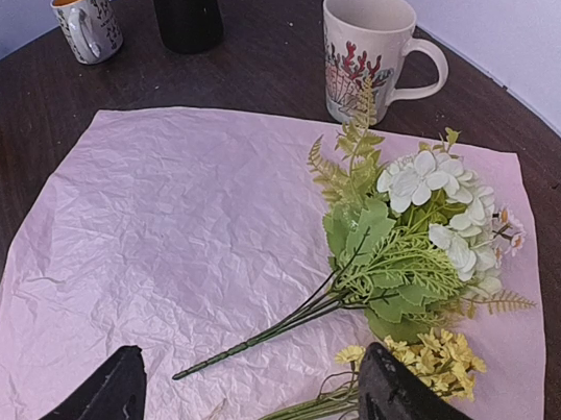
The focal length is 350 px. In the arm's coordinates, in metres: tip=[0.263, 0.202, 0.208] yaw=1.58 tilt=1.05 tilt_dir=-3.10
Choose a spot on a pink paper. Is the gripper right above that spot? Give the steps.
Pink paper: at (172, 238)
Going straight down, the gripper lands at: (267, 389)
Offset right in the image: about -0.085 m
Offset up in the image: about 0.139 m
Image right, in the arm's axes = (cos(yaw), sin(yaw)) = (cos(1.58), sin(1.58)) = (-0.009, 1.000)
Image up, in the arm's axes = (-sin(yaw), cos(yaw)) = (-1.000, -0.009)
Move = offset right * image right + offset up * image up = -0.085 * (-0.009, 1.000) + 0.139 * (-1.000, -0.009) = (-0.138, -0.086) m
New position = tip + move = (0.263, 0.202) + (-0.138, -0.086) = (0.125, 0.116) m
Length of the move = sqrt((-0.138)^2 + (-0.086)^2) = 0.163 m
Lined up (within 0.02 m)? 0.163 >= 0.02, so no
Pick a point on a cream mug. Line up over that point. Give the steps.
Cream mug: at (369, 22)
Going straight down, the gripper lands at: (267, 389)
Offset right in the image: about 0.132 m
Offset up in the image: about 0.325 m
Image right, in the arm's axes = (cos(yaw), sin(yaw)) = (cos(1.58), sin(1.58)) = (-0.009, 1.000)
Image up, in the arm's axes = (-sin(yaw), cos(yaw)) = (-1.000, -0.009)
Move = offset right * image right + offset up * image up = 0.132 * (-0.009, 1.000) + 0.325 * (-1.000, -0.009) = (-0.326, 0.129) m
New position = tip + move = (0.263, 0.202) + (-0.326, 0.129) = (-0.063, 0.331) m
Length of the move = sqrt((-0.326)^2 + 0.129^2) = 0.351 m
Lined up to begin with (within 0.02 m)? 0.351 >= 0.02, so no
